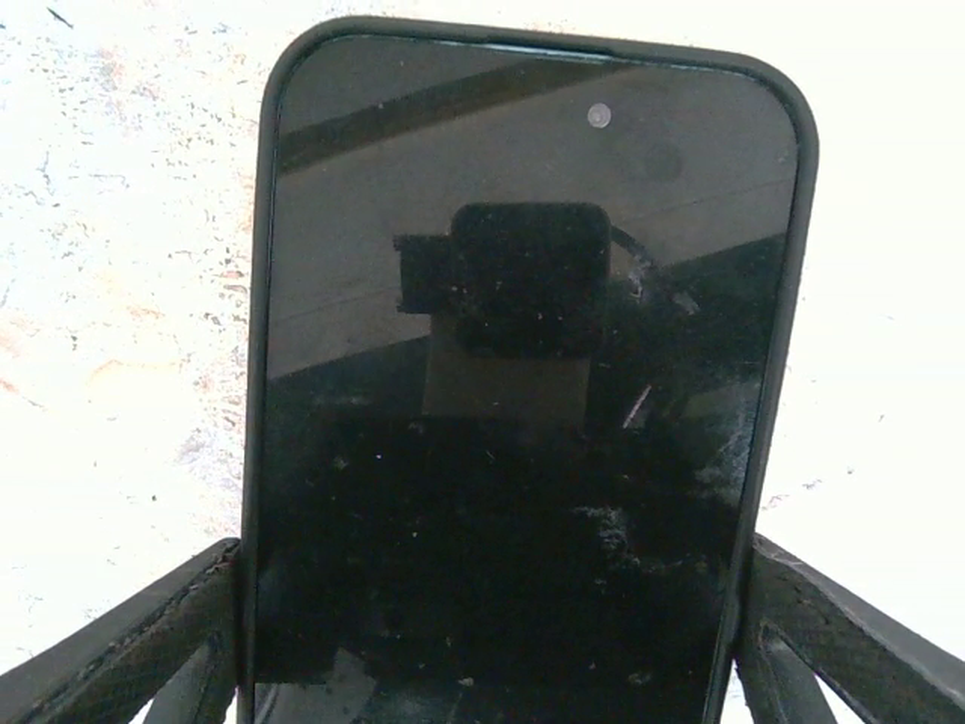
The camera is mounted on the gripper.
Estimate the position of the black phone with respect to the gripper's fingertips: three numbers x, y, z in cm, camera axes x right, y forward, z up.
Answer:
(0.6, -1.0, 3.1)
